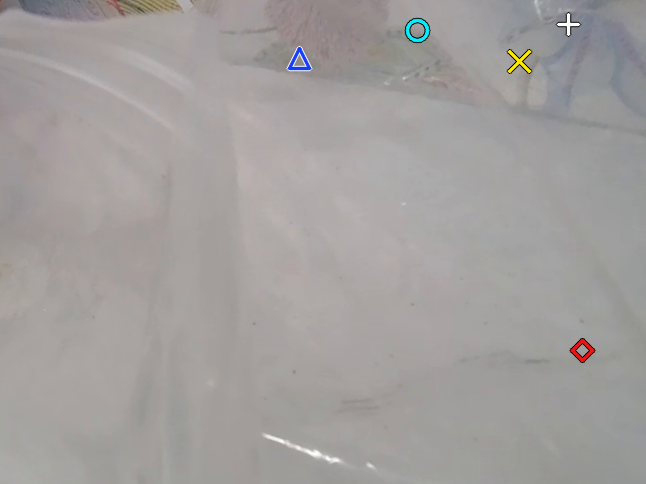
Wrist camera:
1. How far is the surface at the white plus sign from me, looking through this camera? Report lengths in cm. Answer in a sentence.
From the lens, the surface at the white plus sign is about 49.1 cm away.
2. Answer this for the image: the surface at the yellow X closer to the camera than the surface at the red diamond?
no
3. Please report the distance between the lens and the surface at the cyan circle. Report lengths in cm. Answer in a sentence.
The surface at the cyan circle has a depth from the camera of 49.4 cm.
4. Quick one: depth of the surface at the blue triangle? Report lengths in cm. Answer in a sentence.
The surface at the blue triangle appears at a camera distance of 47.9 cm.
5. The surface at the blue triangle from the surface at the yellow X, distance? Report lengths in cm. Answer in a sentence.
As the crow flies, the surface at the blue triangle to the surface at the yellow X is 15.9 cm.
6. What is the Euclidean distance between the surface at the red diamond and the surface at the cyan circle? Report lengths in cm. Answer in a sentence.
The distance of the surface at the red diamond from the surface at the cyan circle is about 26.9 cm.
